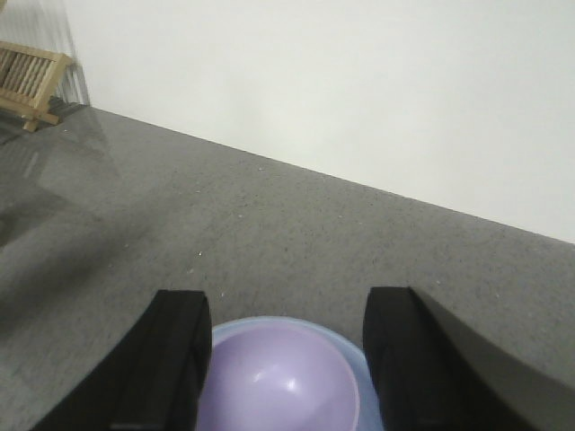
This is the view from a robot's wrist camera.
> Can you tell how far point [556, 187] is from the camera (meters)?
It's roughly 0.518 meters from the lens.
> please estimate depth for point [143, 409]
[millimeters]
Approximately 75 millimeters.
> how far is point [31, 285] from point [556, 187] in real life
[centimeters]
I get 62.5 centimeters.
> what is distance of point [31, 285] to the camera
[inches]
It's about 21.0 inches away.
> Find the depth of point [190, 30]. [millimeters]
Estimated at 724 millimeters.
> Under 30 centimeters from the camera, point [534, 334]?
no
